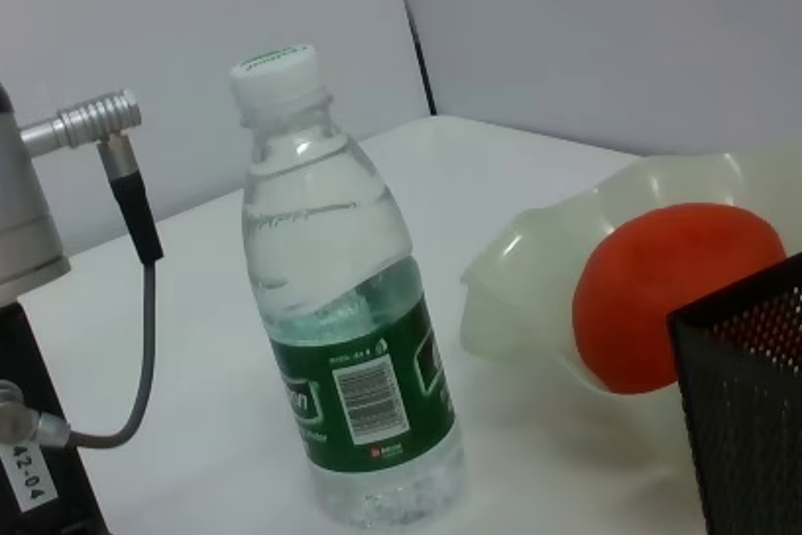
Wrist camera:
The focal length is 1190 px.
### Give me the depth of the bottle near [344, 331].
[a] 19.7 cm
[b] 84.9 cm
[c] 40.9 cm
c

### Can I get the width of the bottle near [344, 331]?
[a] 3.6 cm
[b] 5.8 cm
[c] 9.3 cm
b

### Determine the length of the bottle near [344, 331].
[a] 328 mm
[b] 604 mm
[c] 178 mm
c

